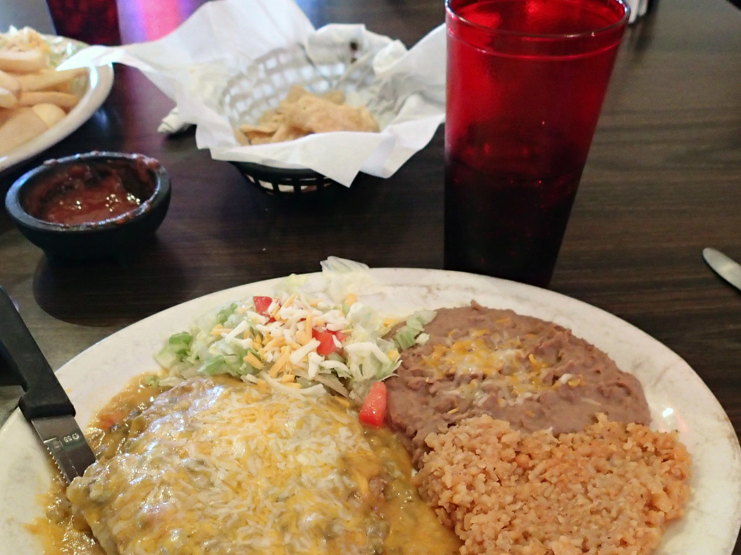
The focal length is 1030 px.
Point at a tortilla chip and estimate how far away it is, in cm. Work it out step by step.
Location: (328, 116)
Edge pixels: (286, 110), (377, 123)
Size in pixels = √((377 - 286)² + (123 - 110)²) = 92 px
Actual size ≈ 5.8 cm
Distance = focal length × actual size / size in pixels = 1030 × 5.8 / 92 = 64.9 cm
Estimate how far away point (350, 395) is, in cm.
52.7
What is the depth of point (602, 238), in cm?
62.3
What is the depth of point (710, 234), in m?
0.617
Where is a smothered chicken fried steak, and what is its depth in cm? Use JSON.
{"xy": [244, 515], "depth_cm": 44.3}
